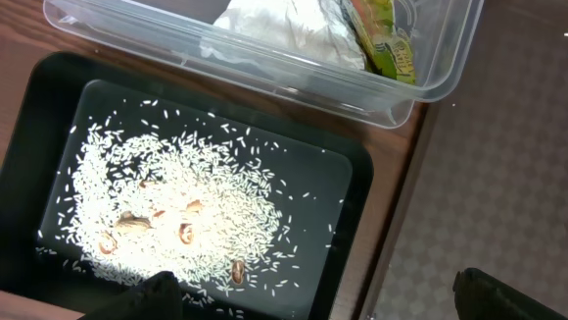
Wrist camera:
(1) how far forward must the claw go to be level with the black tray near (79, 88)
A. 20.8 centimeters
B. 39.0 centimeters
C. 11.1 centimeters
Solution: A. 20.8 centimeters
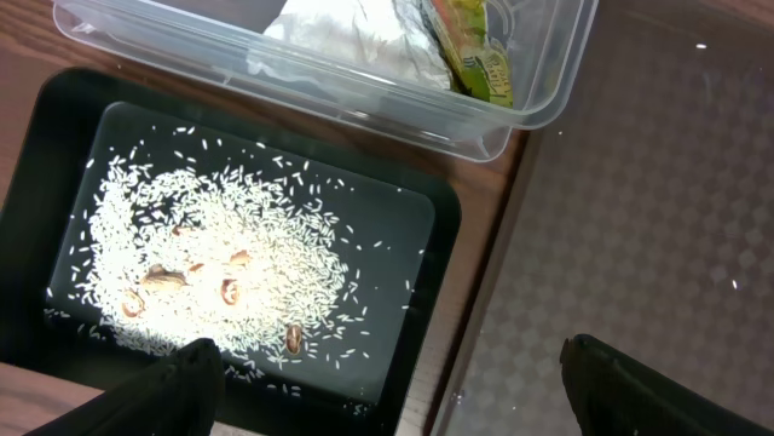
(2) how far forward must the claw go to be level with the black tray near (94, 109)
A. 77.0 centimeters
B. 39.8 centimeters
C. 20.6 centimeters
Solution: C. 20.6 centimeters
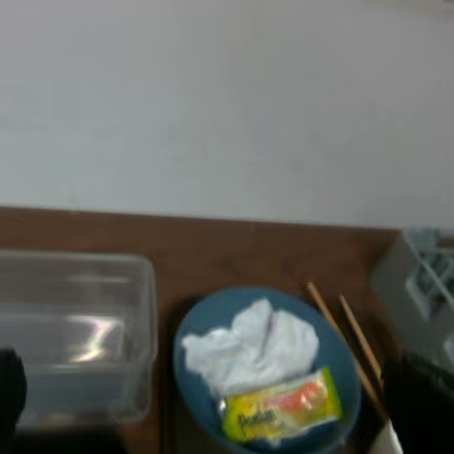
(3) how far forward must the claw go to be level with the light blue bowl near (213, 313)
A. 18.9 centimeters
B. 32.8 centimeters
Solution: B. 32.8 centimeters
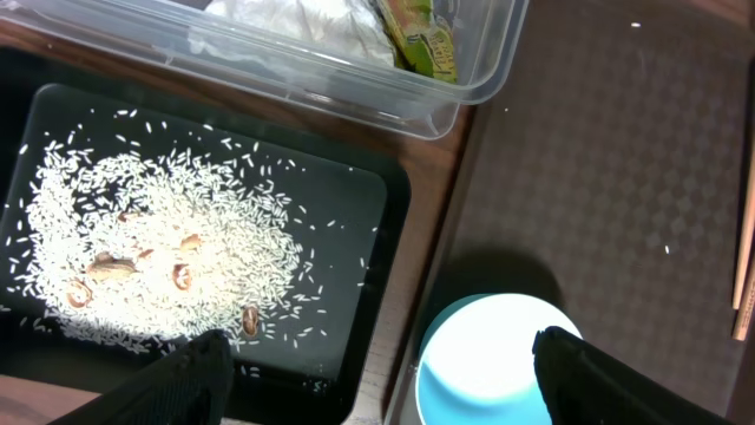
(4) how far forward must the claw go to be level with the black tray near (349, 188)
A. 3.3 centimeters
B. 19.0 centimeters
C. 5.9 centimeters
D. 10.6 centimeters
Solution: B. 19.0 centimeters
